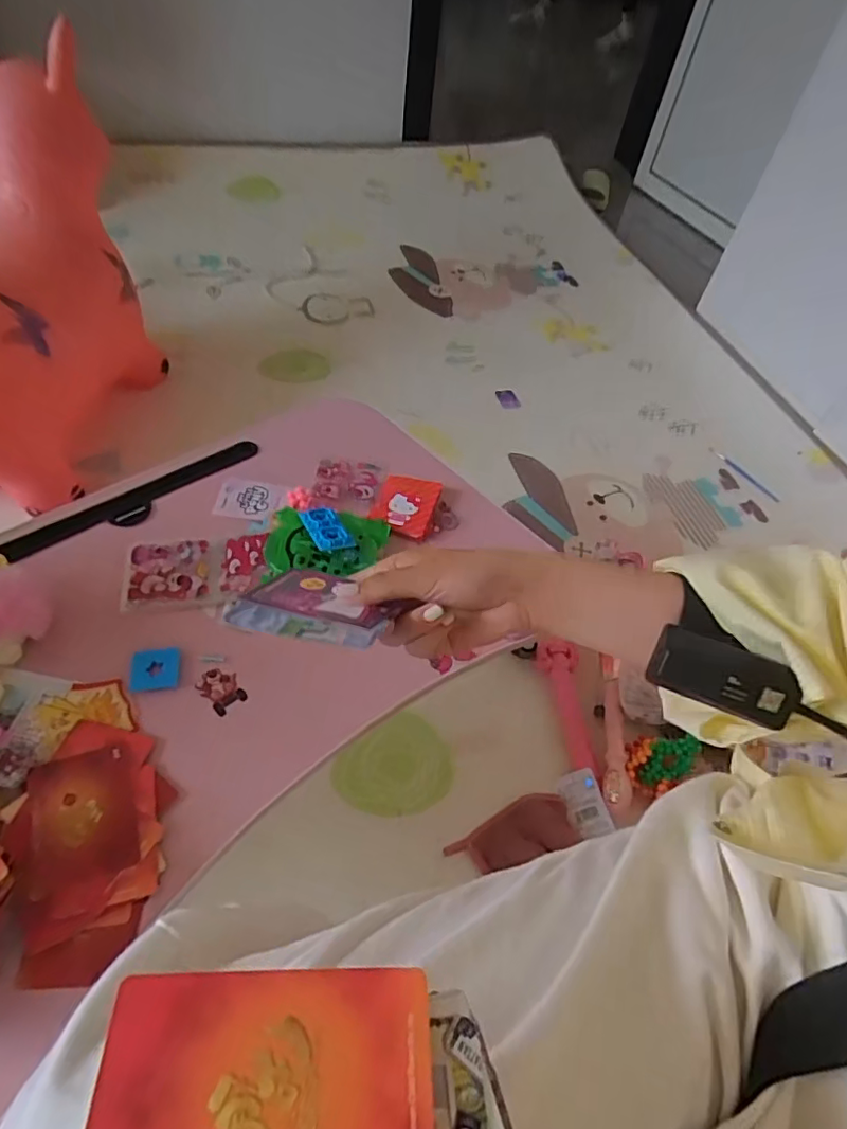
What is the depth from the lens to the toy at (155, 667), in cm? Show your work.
Edge pixels: (129, 669), (181, 669)
True size across the view ≈ 4.1 cm
Size in pixels = 181 - 129 = 52 px
Focal length ≈ 600 px
Depth = focal length * true size / size in pixels = 600 * 4.1 / 52 = 47.3 cm
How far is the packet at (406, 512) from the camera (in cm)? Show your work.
Edge pixels: (376, 498), (436, 514)
True size across the view ≈ 6.2 cm
Size in pixels = sqrt((436 - 376)^2 + (514 - 498)^2) = 62 px
Depth = focal length * true size / size in pixels = 600 * 6.2 / 62 = 60.0 cm
